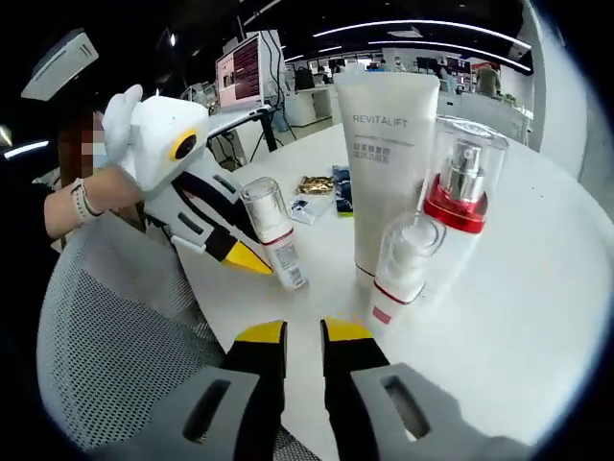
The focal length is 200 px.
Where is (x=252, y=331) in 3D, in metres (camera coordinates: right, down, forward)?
(-0.026, 0.050, 0.089)

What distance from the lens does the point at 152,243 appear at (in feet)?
0.870

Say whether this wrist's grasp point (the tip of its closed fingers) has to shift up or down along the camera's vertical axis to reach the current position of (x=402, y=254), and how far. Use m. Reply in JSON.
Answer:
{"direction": "up", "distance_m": 0.044}

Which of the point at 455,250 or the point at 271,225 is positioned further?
the point at 455,250

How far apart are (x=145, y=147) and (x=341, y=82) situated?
4.99 inches

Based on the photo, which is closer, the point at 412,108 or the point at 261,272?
the point at 412,108

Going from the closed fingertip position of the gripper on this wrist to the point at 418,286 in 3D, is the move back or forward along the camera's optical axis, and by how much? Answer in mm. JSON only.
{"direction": "back", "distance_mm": 34}

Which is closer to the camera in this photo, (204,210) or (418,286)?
(418,286)

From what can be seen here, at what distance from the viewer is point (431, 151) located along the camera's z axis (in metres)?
0.082

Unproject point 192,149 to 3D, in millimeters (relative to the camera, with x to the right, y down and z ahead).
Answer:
(-87, -62, 130)

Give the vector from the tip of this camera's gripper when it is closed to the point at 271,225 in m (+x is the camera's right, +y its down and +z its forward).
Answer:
(-0.036, -0.059, 0.019)

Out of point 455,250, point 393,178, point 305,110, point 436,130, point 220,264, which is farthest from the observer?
point 305,110

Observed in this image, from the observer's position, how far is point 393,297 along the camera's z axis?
101 mm

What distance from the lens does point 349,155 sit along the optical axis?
118mm

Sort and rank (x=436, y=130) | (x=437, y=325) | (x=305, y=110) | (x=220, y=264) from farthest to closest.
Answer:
(x=305, y=110) → (x=220, y=264) → (x=437, y=325) → (x=436, y=130)

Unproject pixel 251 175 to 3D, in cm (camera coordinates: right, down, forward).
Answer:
(-12.6, -12.8, 45.1)

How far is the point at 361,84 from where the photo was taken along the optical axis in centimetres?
8.5

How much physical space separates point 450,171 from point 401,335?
5.73 inches

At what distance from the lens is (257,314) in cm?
19.5

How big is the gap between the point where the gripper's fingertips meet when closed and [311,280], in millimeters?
88

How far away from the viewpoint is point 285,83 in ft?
9.514

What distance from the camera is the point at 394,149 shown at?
0.094 meters

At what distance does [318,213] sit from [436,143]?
22.6cm

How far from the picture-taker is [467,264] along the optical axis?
0.180 meters

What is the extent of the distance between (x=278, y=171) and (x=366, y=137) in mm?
357

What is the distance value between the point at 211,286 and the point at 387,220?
0.218 metres

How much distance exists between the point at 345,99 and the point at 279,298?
0.190 meters
